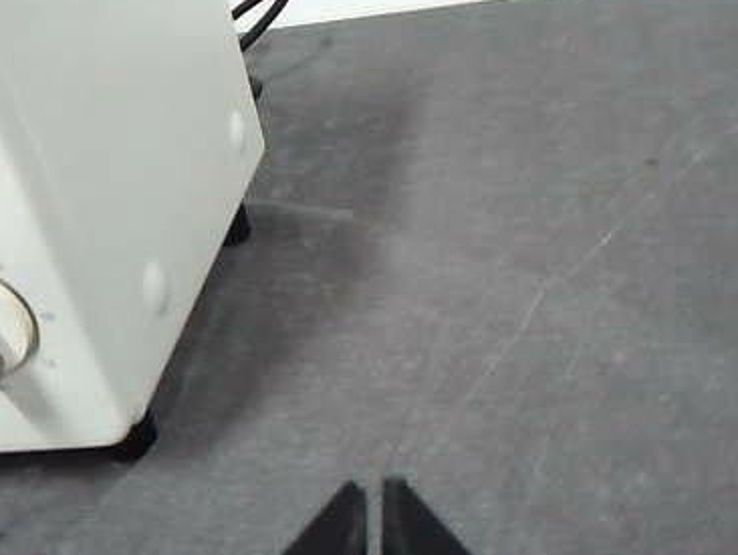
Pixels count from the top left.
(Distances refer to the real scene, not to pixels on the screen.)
**Find the distance between pixel x=523, y=537 and pixel x=321, y=323.**
137mm

**Tell me which of pixel x=130, y=176 and pixel x=321, y=323 sits nearer to the lens.**
pixel x=130, y=176

**Is pixel x=408, y=93 less than 700mm from the camera? Reply YES or NO.**
YES

**Tell me how far into the scene pixel x=611, y=455 sits, measured from the camera.**
280mm

**What's the range from the camera to pixel x=238, y=178?**
413mm

**i need the depth for pixel x=523, y=537**
260mm

